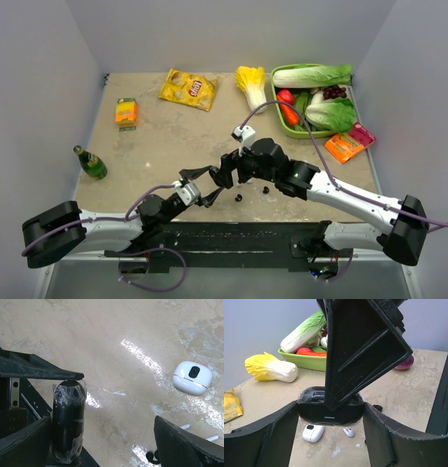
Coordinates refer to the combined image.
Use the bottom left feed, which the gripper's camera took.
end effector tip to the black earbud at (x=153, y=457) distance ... 0.19 m
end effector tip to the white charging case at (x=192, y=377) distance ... 0.19 m
